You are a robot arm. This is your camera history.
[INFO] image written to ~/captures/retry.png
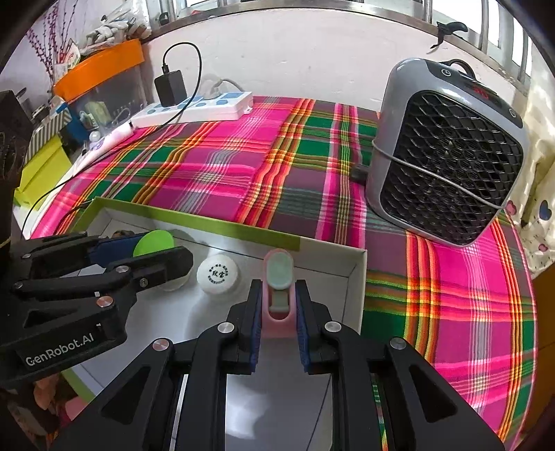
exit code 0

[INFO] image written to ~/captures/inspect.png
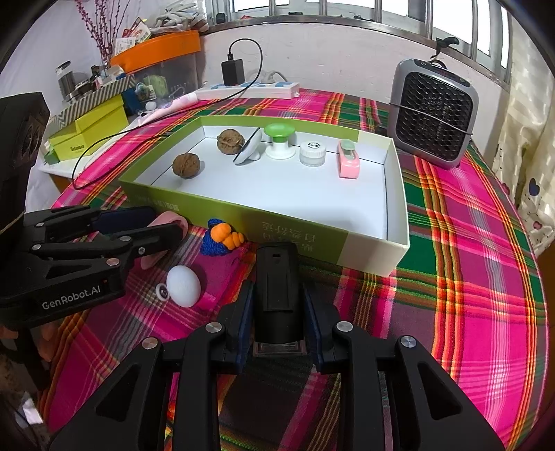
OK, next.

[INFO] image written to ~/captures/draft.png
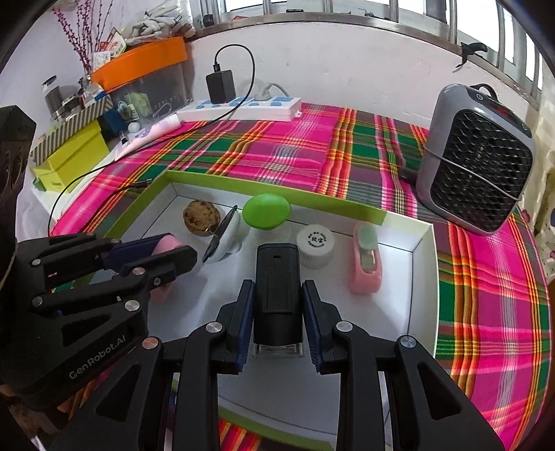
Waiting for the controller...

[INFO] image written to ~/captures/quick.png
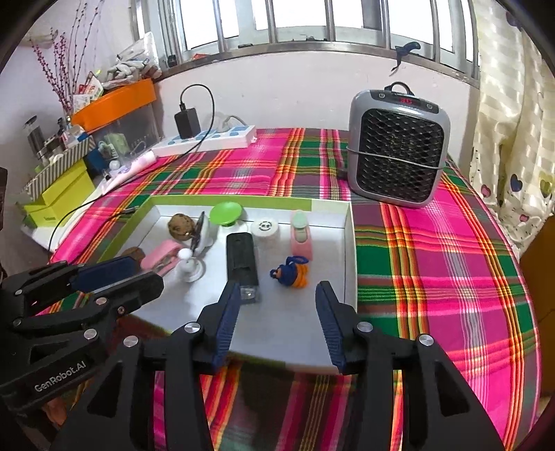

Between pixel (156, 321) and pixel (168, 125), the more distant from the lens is pixel (168, 125).
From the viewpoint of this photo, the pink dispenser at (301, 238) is 18.7 centimetres away.
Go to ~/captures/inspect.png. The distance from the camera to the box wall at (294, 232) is 12.4 centimetres.
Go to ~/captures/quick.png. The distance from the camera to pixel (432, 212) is 22.4 centimetres.
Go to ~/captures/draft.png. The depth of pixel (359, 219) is 14.6 centimetres.
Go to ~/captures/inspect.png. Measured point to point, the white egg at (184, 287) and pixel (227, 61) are 49.5 centimetres apart.
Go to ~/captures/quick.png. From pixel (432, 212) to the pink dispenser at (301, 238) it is 19.0 centimetres.
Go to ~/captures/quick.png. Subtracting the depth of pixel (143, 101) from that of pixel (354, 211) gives -18.5 centimetres.
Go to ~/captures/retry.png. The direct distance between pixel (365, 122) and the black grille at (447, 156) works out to 22.6 centimetres.
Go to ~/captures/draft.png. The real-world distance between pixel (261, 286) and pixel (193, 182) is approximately 12.6 centimetres.
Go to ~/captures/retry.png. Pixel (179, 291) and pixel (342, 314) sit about 11.1 centimetres from each other.
